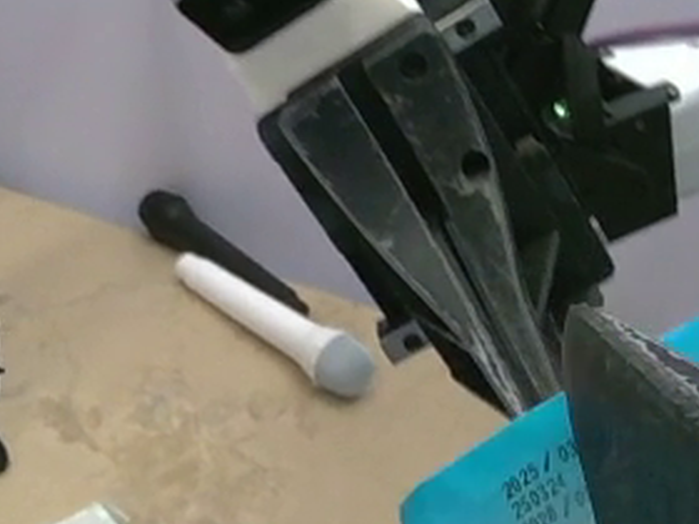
Question: How far off is point (173,173) from whoever took this picture? Use a full sentence.
Answer: Relative to the camera, point (173,173) sits at a depth of 0.983 m.

Question: Quick one: point (308,510) or point (687,475), which is farther out from the camera? Use a full sentence.
Answer: Checking point (687,475) against point (308,510), the farther from the camera turns out to be point (308,510).

Question: Does point (33,248) sit beyond the 1.7 m mark from the camera?
Answer: nope

Question: What depth does the camera see point (645,245) at? Use a full sentence.
Answer: By my estimate, point (645,245) is 0.840 m from the camera.

Question: From where the camera sits, does point (537,455) lie nearer than point (338,447)?
Answer: yep

